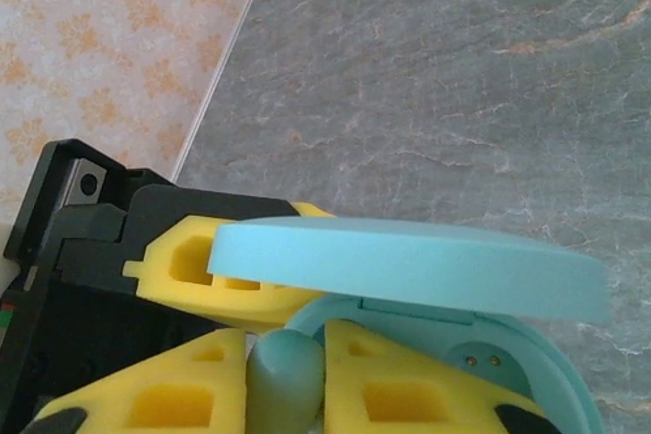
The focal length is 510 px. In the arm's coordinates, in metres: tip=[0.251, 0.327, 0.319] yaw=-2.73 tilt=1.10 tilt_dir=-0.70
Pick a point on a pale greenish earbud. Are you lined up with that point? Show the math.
Pale greenish earbud: pixel (285, 378)
Spot straight below the gripper: (626, 392)
Gap right in the image ~ 0.010 m (measured parallel to the ground, though from here the point appears left of the landing spot)
Gap up in the image ~ -0.005 m (measured parallel to the ground, though from here the point appears above the landing spot)
Image right, in the arm's axes = (cos(yaw), sin(yaw)) = (cos(-2.73), sin(-2.73)) = (-0.916, -0.400)
Image up, in the arm's axes = (-sin(yaw), cos(yaw)) = (0.400, -0.916)
Move = gap right * image right + gap up * image up = 0.010 * (-0.916, -0.400) + (-0.005) * (0.400, -0.916) = (-0.011, 0.001) m
Goal = tip + move = (0.251, 0.327) + (-0.011, 0.001) = (0.240, 0.328) m
Distance to move = sqrt((-0.011)**2 + 0.001**2) = 0.011 m
Lined up (within 0.02 m)? 0.011 < 0.02, so yes
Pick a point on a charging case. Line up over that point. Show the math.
Charging case: pixel (511, 352)
Spot straight below the gripper: (626, 392)
Gap right in the image ~ 0.034 m (measured parallel to the ground, though from here the point appears left of the landing spot)
Gap up in the image ~ -0.002 m
Image right, in the arm's axes = (cos(yaw), sin(yaw)) = (cos(-2.73), sin(-2.73)) = (-0.916, -0.400)
Image up, in the arm's axes = (-sin(yaw), cos(yaw)) = (0.400, -0.916)
Move = gap right * image right + gap up * image up = 0.034 * (-0.916, -0.400) + (-0.002) * (0.400, -0.916) = (-0.032, -0.012) m
Goal = tip + move = (0.251, 0.327) + (-0.032, -0.012) = (0.219, 0.315) m
Distance to move = sqrt((-0.032)**2 + (-0.012)**2) = 0.034 m
Already lined up (within 0.02 m)? 0.034 >= 0.02, so no
